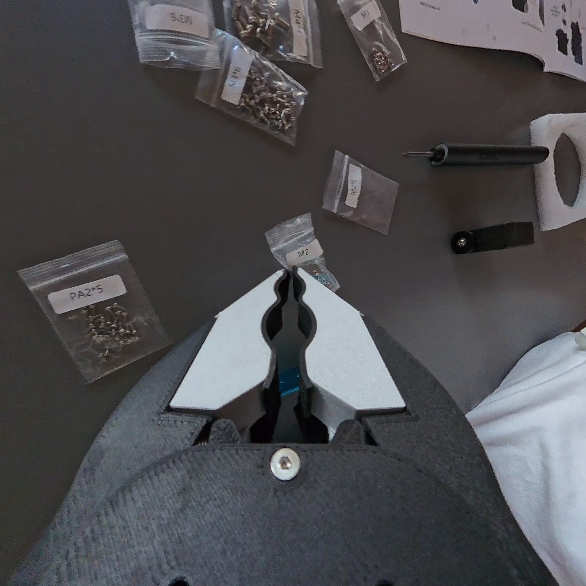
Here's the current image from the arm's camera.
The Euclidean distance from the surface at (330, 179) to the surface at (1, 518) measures 247 mm.
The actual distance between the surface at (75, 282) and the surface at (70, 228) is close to 26 mm.
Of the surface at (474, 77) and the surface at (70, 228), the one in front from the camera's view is the surface at (70, 228).
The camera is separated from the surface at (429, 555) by 39 mm.
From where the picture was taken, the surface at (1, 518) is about 111 mm away.
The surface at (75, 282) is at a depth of 118 mm.
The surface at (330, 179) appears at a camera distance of 170 mm.
